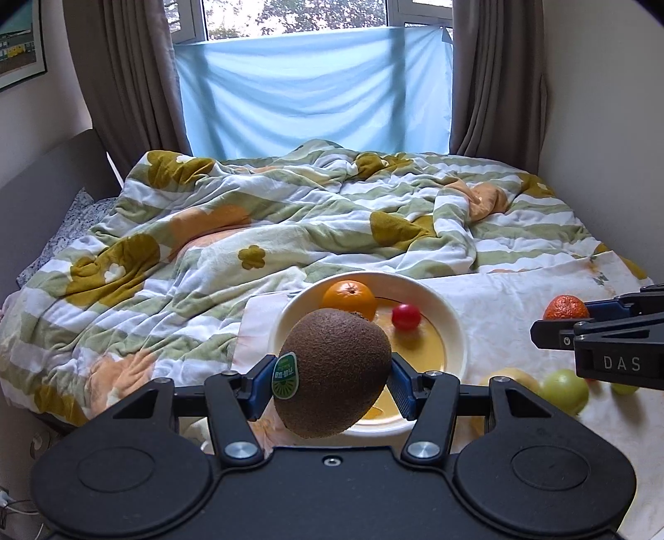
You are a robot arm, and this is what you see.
[request] Depth to the green-striped quilt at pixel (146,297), please. Report lengths in millimetres.
[reply] 685 millimetres.
[request] Determine the physical width of the red tomato at pixel (406,317). Report lengths in millimetres.
[reply] 32 millimetres.
[request] Distance from the kiwi at pixel (342,351) to the red tomato at pixel (406,317) (millimetres)?
[reply] 208 millimetres.
[request] Tell me the distance from the camera to the kiwi. Report lengths in millimetres.
[reply] 119 millimetres.
[request] Can you tell how far the red tomato at pixel (406,317) is from the camera (millimetres)?
[reply] 313 millimetres.
